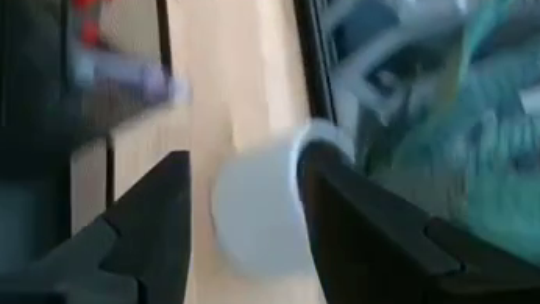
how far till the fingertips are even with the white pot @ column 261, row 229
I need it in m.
0.173
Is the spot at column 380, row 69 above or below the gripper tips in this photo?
above
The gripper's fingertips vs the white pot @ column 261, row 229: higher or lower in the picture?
higher
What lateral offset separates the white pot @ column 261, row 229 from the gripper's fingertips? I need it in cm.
right by 3.1
